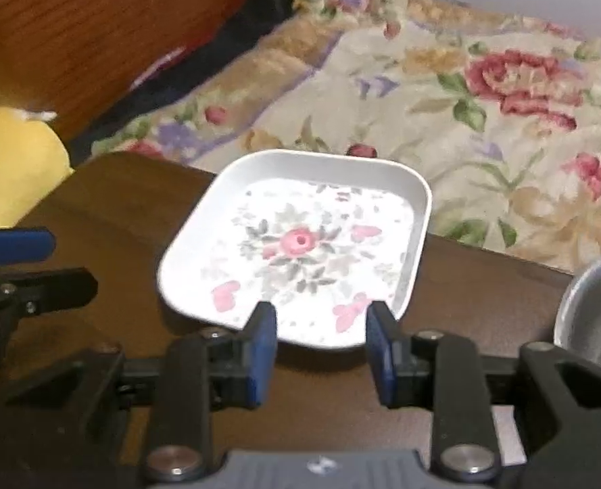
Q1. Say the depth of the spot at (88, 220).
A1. About 14.1 inches.

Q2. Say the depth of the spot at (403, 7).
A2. About 43.9 inches.

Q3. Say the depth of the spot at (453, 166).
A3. About 28.7 inches.

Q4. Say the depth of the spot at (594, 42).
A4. About 37.7 inches.

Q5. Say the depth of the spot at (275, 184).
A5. About 13.6 inches.

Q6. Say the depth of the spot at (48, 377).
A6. About 3.1 inches.

